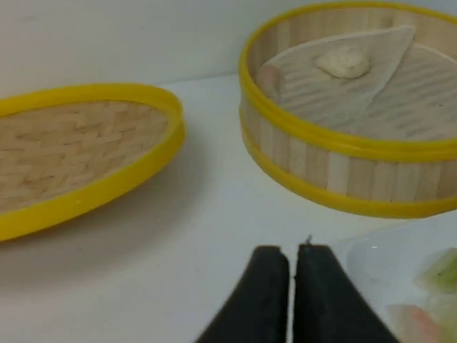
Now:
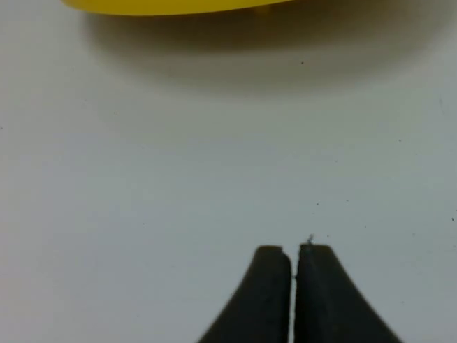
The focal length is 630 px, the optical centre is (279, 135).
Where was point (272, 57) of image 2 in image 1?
[50, 247]
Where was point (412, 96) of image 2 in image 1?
[173, 267]
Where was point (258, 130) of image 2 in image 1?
[44, 327]
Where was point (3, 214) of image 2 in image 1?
out of view
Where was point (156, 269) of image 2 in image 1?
out of view
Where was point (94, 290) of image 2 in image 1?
out of view
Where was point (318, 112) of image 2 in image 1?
[96, 298]
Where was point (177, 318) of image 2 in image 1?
out of view
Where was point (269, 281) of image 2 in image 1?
on the gripper
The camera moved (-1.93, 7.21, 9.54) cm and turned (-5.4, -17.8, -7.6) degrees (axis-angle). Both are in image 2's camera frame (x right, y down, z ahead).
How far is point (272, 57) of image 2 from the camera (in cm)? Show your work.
Same point in image 1: (50, 247)
Lens distortion: small
Without the rotation = (50, 247) rotated by (5.4, 17.8, 7.6) degrees = (248, 165)
Parallax in y = 165 - 57 = 108 px
Pixels from centre = 165 - 135 = 30 px
Depth = (focal length · move down - pixels from centre · move ahead) / parallax = (630 · 7.21 - 30 · 9.54) / 108 = (4542.3 - 286.2) / 108 = 4256.1 / 108 = 39.4 cm
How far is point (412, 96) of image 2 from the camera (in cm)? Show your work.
Same point in image 1: (173, 267)
Lens distortion: small
Without the rotation = (173, 267) rotated by (5.4, 17.8, 7.6) degrees = (358, 203)
Parallax in y = 203 - 96 = 107 px
Pixels from centre = 203 - 135 = 68 px
Depth = (focal length · move down - pixels from centre · move ahead) / parallax = (630 · 7.21 - 68 · 9.54) / 107 = (4542.3 - 648.72) / 107 = 3893.58 / 107 = 36.4 cm
